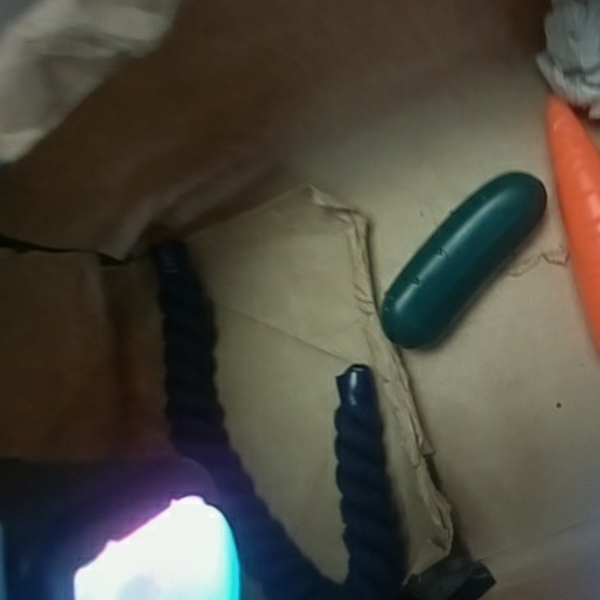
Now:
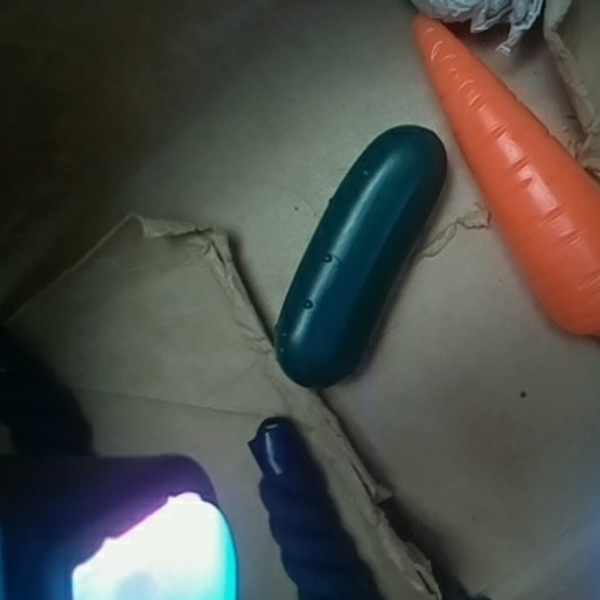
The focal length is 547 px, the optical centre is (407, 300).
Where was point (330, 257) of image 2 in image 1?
[441, 252]
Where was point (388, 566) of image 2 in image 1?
[414, 504]
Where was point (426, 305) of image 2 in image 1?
[500, 313]
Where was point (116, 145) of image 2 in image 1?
[307, 134]
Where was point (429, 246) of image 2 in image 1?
[515, 267]
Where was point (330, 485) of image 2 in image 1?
[387, 429]
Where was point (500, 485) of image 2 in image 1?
[521, 472]
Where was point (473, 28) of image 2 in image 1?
[591, 115]
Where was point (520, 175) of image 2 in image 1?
[598, 227]
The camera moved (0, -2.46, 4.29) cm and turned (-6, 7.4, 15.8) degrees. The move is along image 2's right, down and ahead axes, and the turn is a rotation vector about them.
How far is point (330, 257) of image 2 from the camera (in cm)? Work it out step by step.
Same point in image 1: (441, 252)
Lens distortion: small
With the camera's turn undone = (441, 252) rotated by (6, -7.4, -15.8) degrees = (348, 196)
Disparity in y = 196 − 257 = -61 px
Pixels from centre = 196 − 300 = -104 px
Depth = (focal length × move down − pixels from centre × move ahead) ÷ disparity = (547 × (-2.46) − (-104) × 4.29) ÷ (-61) = (-1345.62 − (-446.16)) ÷ (-61) = -899.46 ÷ (-61) = 14.7 cm
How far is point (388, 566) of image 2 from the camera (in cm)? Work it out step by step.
Same point in image 1: (414, 504)
Lens distortion: small
With the camera's turn undone = (414, 504) rotated by (6, -7.4, -15.8) degrees = (391, 442)
Disparity in y = 442 − 566 = -124 px
Pixels from centre = 442 − 300 = 142 px
Depth = (focal length × move down − pixels from centre × move ahead) ÷ disparity = (547 × (-2.46) − 142 × 4.29) ÷ (-124) = (-1345.62 − 609.18) ÷ (-124) = -1954.8 ÷ (-124) = 15.8 cm
